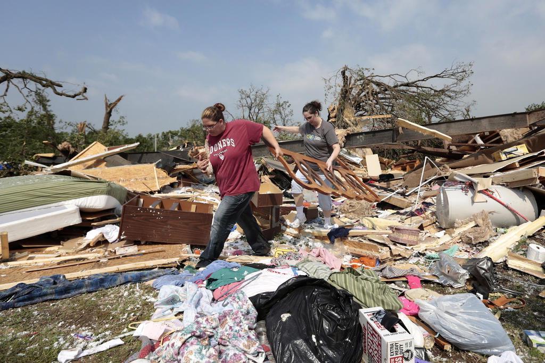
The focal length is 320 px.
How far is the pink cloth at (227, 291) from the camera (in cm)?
301.8
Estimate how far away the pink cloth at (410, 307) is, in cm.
288.5
